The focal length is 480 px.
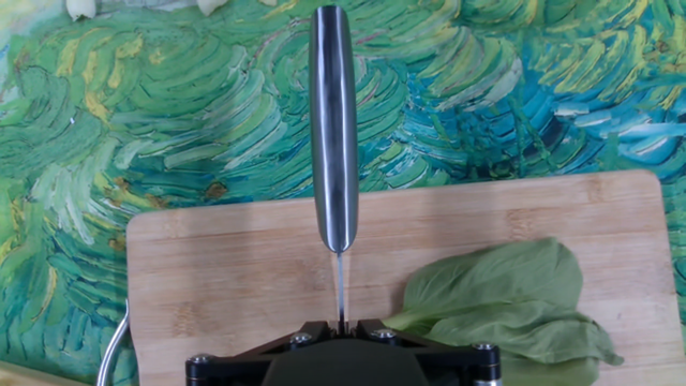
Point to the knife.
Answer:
(333, 138)

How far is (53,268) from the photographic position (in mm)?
302

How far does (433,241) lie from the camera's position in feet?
0.945

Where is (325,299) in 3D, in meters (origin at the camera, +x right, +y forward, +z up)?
(-0.013, 0.284, -0.059)

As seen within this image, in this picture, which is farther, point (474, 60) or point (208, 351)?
point (474, 60)

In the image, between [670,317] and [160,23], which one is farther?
[160,23]

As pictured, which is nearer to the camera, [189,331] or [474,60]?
[189,331]

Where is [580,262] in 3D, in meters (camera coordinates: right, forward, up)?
(0.138, 0.287, -0.037)

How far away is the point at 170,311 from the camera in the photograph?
0.926ft

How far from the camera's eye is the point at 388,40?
1.049 feet

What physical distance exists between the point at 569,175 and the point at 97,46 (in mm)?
313

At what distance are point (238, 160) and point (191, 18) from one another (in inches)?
3.98

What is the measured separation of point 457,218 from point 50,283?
9.96 inches

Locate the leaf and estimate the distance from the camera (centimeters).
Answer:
(504, 296), 26.9 centimeters

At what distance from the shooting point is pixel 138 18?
322 millimetres

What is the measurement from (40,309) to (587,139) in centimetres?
36.0

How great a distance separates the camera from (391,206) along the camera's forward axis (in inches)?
11.47

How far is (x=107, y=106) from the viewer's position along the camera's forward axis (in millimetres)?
315

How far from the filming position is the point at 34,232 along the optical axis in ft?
0.998
